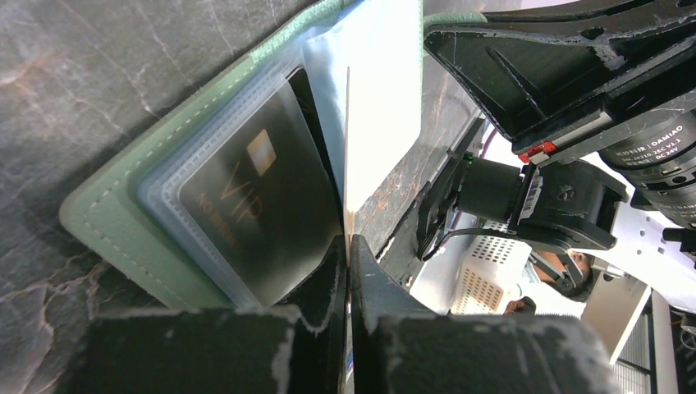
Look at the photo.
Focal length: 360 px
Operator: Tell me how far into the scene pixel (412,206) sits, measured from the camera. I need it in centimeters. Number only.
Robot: 29.8
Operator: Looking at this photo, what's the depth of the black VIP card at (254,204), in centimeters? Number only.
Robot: 10.2
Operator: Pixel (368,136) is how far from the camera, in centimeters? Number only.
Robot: 14.8
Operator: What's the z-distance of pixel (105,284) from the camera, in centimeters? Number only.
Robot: 8.1
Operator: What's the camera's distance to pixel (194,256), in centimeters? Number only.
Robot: 8.9
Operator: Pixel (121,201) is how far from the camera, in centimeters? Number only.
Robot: 7.1
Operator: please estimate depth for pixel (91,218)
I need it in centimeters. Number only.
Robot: 6.8
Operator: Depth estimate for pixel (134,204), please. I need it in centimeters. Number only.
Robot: 7.4
